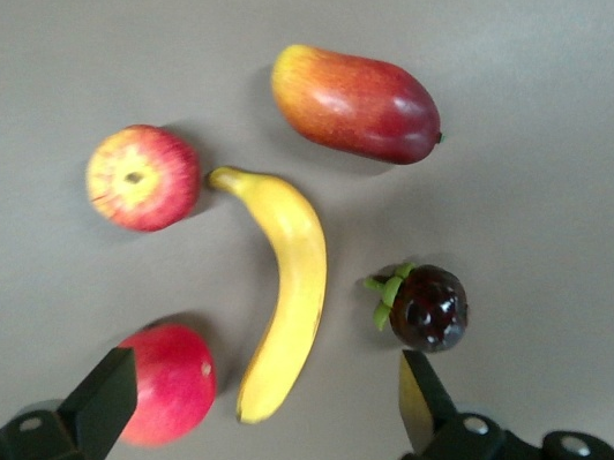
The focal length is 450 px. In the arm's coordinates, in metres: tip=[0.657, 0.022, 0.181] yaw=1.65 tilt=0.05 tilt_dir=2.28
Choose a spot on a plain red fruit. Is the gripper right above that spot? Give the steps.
Plain red fruit: at (167, 383)
Going straight down, the gripper lands at: (274, 268)
Offset right in the picture ≈ -0.069 m
Offset up in the picture ≈ -0.060 m
Picture right, in the arm's axes = (cos(yaw), sin(yaw)) = (cos(1.65), sin(1.65)) = (-0.079, 0.997)
Picture up, in the arm's axes = (-sin(yaw), cos(yaw)) = (-0.997, -0.079)
Move = offset right × picture right + offset up × picture up = -0.069 × (-0.079, 0.997) + (-0.060) × (-0.997, -0.079) = (0.065, -0.064) m
Goal = tip + move = (0.657, 0.022) + (0.065, -0.064) = (0.722, -0.042) m
Length of the move = √(0.065² + (-0.064)²) = 0.091 m
Lined up (within 0.02 m)? 0.091 ≥ 0.02, so no
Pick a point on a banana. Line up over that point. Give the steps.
Banana: at (286, 295)
Going straight down, the gripper lands at: (274, 268)
Offset right in the picture ≈ 0.009 m
Offset up in the picture ≈ -0.012 m
Picture right, in the arm's axes = (cos(yaw), sin(yaw)) = (cos(1.65), sin(1.65)) = (-0.079, 0.997)
Picture up, in the arm's axes = (-sin(yaw), cos(yaw)) = (-0.997, -0.079)
Move = offset right × picture right + offset up × picture up = 0.009 × (-0.079, 0.997) + (-0.012) × (-0.997, -0.079) = (0.011, 0.010) m
Goal = tip + move = (0.657, 0.022) + (0.011, 0.010) = (0.668, 0.032) m
Length of the move = √(0.011² + 0.010²) = 0.015 m
Lined up already (within 0.02 m)? 0.015 < 0.02, so yes
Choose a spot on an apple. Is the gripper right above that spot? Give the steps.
Apple: at (143, 176)
Going straight down, the gripper lands at: (274, 268)
Offset right in the picture ≈ -0.077 m
Offset up in the picture ≈ 0.073 m
Picture right, in the arm's axes = (cos(yaw), sin(yaw)) = (cos(1.65), sin(1.65)) = (-0.079, 0.997)
Picture up, in the arm's axes = (-sin(yaw), cos(yaw)) = (-0.997, -0.079)
Move = offset right × picture right + offset up × picture up = -0.077 × (-0.079, 0.997) + 0.073 × (-0.997, -0.079) = (-0.067, -0.083) m
Goal = tip + move = (0.657, 0.022) + (-0.067, -0.083) = (0.590, -0.061) m
Length of the move = √((-0.067)² + (-0.083)²) = 0.107 m
Lined up (within 0.02 m)? 0.107 ≥ 0.02, so no
